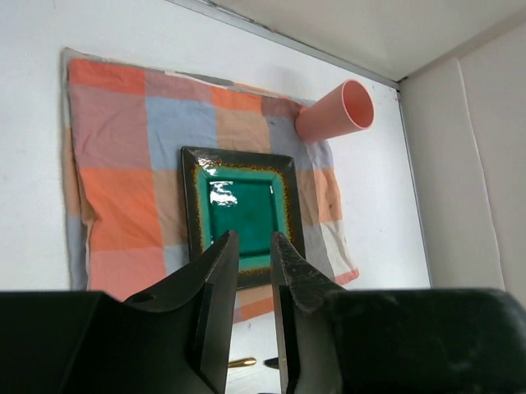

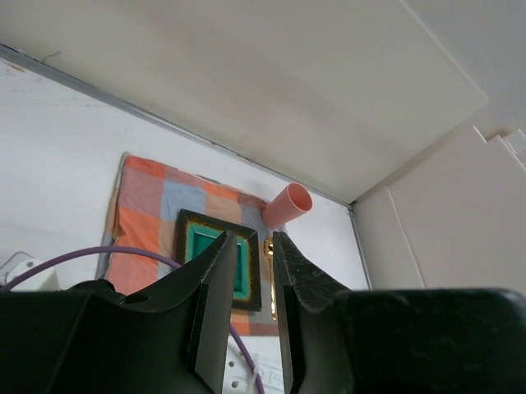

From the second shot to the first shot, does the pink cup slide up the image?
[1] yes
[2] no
[1]
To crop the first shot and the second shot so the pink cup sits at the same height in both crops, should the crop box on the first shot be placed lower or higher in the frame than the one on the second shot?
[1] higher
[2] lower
[1]
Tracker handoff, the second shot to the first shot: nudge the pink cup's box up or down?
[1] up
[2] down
[1]
